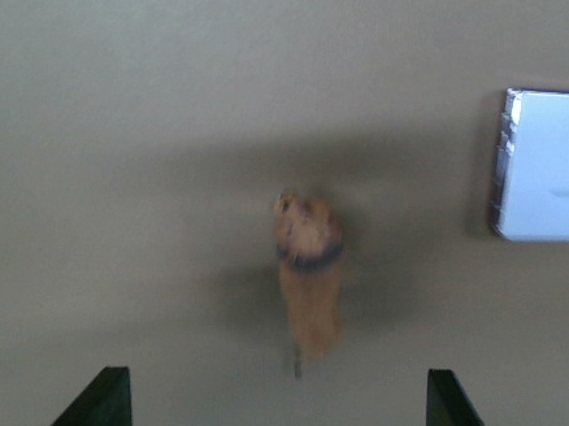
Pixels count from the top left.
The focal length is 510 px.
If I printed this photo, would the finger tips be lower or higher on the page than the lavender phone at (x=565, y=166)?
Lower
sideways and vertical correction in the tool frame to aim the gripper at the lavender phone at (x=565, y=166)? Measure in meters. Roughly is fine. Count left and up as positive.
-0.15, 0.07
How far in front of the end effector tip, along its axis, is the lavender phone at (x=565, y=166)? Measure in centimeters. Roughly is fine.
11
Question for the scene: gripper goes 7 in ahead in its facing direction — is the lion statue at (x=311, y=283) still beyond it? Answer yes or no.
No
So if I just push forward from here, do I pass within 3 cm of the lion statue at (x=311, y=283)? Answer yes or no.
Yes
